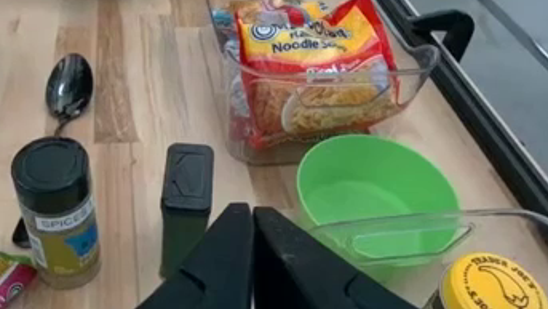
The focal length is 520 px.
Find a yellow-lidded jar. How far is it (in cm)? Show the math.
Position in the image: (494, 301)
Edges: (438, 294), (544, 294)
Size in pixels = 544 - 438 = 106 px
Physical size: about 4.9 cm
Depth = focal length * physical size / size in pixels = 520 * 4.9 / 106 = 24.0 cm
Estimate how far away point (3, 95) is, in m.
0.497
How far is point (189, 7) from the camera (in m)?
0.636
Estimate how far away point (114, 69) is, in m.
0.538
